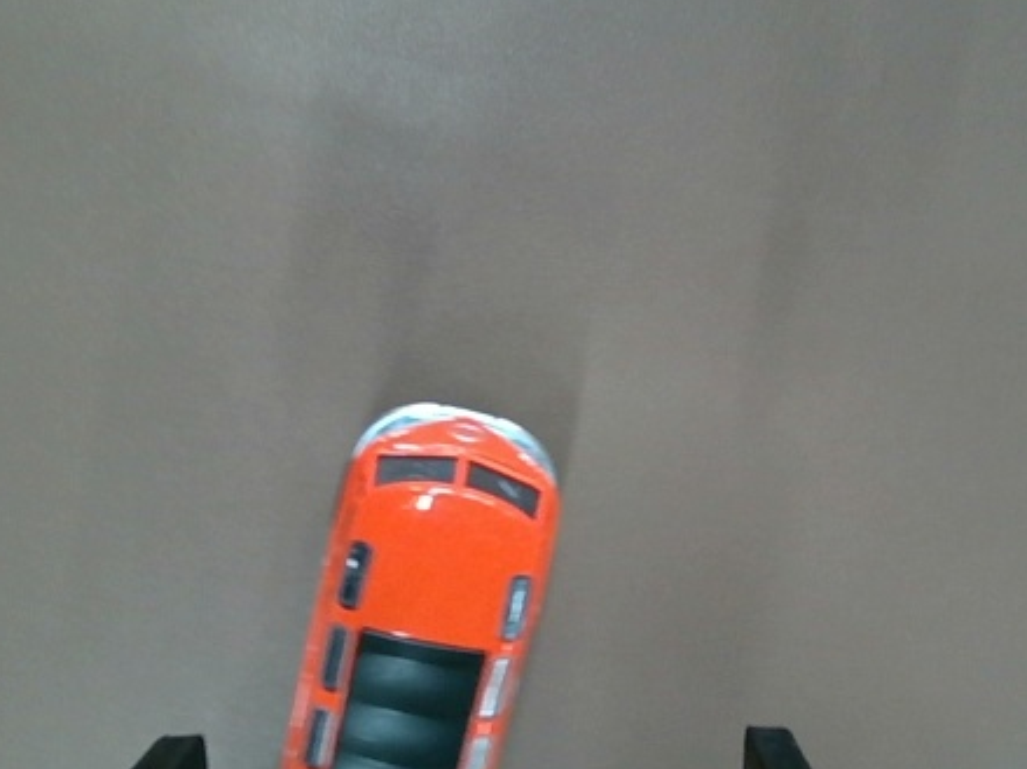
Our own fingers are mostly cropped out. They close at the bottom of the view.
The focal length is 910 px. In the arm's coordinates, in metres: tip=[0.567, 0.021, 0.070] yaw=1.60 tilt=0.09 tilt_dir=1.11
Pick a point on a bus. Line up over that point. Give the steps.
Bus: at (415, 683)
Going straight down, the gripper lands at: (479, 687)
Offset right in the image: about -0.014 m
Offset up in the image: about 0.003 m
Image right, in the arm's axes = (cos(yaw), sin(yaw)) = (cos(1.60), sin(1.60)) = (-0.029, 1.000)
Image up, in the arm's axes = (-sin(yaw), cos(yaw)) = (-1.000, -0.029)
Move = offset right * image right + offset up * image up = -0.014 * (-0.029, 1.000) + 0.003 * (-1.000, -0.029) = (-0.003, -0.014) m
New position = tip + move = (0.567, 0.021) + (-0.003, -0.014) = (0.564, 0.007) m
Length of the move = sqrt((-0.003)^2 + (-0.014)^2) = 0.014 m
Lined up to begin with (within 0.02 m)? 0.014 < 0.02, so yes
